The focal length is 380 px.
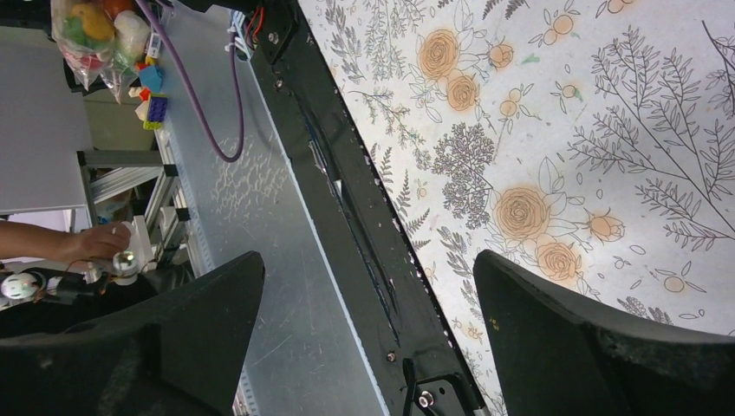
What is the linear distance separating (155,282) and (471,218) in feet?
2.80

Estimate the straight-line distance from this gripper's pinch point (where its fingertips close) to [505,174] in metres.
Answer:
0.17

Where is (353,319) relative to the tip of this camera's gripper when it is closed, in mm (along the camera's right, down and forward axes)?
(-19, 102, 273)

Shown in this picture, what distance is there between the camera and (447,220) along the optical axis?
1.055ft

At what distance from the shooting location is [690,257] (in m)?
0.21

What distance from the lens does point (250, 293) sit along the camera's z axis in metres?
0.14

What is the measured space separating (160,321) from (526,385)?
0.09 metres

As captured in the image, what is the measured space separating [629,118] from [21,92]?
2.63 meters

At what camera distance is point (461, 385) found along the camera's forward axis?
1.076 feet

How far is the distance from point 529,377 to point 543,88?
21.5 centimetres

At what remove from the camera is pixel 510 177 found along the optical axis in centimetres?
27.8

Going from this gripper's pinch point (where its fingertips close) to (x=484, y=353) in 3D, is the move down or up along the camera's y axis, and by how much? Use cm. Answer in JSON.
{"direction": "down", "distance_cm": 9.9}

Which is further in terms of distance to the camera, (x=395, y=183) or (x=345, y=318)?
(x=345, y=318)

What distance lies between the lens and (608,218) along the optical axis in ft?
0.77

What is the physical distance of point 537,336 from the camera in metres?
0.09

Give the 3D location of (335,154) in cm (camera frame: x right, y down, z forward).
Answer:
(-3.9, -6.4, 41.8)

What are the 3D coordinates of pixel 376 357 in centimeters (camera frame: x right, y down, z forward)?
(0.6, 15.5, 39.9)

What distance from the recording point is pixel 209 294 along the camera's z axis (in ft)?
0.33

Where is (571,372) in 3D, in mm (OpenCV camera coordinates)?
(42, 34, 78)

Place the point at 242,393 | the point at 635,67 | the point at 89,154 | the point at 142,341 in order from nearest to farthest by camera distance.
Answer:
the point at 142,341 < the point at 635,67 < the point at 242,393 < the point at 89,154

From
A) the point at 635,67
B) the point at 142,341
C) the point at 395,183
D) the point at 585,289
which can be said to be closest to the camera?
the point at 142,341

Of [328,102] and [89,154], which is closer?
[328,102]

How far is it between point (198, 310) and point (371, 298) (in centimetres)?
31.3

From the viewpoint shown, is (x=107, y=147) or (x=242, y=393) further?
(x=107, y=147)

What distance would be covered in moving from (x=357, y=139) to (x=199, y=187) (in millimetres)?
453

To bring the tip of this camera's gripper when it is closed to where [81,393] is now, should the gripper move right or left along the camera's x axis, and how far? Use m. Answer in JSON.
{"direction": "left", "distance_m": 0.044}

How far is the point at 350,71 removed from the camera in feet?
1.27
